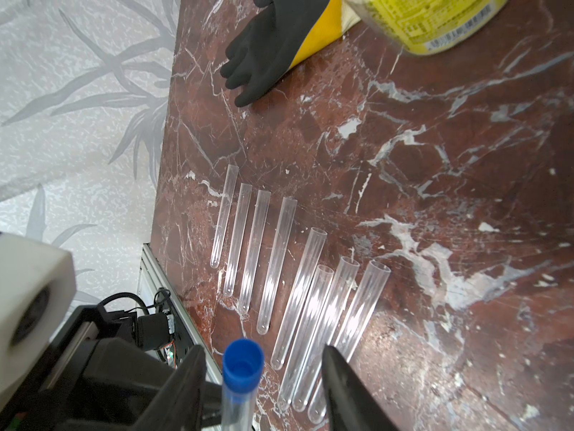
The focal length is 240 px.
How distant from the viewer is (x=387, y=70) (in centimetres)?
19.7

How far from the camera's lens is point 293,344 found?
0.251 m

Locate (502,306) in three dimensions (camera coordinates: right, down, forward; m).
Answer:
(0.117, 0.047, 0.147)

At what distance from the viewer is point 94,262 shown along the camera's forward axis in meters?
0.617

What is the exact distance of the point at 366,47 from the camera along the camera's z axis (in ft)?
0.689

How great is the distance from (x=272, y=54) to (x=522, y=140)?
225mm

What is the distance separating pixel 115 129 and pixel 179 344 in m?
0.506

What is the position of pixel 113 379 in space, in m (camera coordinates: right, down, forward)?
(-0.080, 0.070, 0.102)

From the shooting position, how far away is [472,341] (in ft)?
0.509

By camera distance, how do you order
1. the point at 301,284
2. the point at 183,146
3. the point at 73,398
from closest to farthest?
the point at 73,398 → the point at 301,284 → the point at 183,146

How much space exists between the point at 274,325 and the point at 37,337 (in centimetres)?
22.7

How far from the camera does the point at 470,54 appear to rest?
16.2 cm

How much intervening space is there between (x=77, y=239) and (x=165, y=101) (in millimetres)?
415

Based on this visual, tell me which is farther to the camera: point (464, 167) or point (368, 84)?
point (368, 84)

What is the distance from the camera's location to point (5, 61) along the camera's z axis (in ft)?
1.379

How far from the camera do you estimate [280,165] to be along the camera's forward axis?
0.912ft

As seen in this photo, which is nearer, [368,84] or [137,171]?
[368,84]
